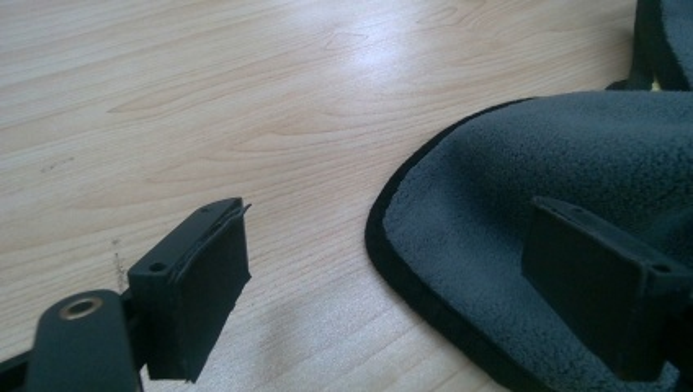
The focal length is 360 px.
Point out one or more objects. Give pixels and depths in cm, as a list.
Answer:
- fleece [525,172]: 12.3 cm

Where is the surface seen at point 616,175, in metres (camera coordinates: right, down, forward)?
(0.084, -0.006, 0.110)

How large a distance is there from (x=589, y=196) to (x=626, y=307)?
0.04 metres

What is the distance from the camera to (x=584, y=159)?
116mm

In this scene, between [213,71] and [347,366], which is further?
[213,71]

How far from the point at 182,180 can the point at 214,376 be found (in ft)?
0.29

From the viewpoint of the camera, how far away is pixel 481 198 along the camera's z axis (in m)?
0.14

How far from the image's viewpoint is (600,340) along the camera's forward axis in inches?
2.83

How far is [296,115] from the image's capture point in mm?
189

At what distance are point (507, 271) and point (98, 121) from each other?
0.682 ft

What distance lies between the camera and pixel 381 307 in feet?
0.44

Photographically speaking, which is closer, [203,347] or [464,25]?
[203,347]

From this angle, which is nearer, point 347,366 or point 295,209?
point 347,366

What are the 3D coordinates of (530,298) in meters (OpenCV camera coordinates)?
(0.063, 0.035, 0.121)

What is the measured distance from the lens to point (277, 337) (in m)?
0.13

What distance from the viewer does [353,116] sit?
0.19 metres

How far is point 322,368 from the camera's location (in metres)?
0.12
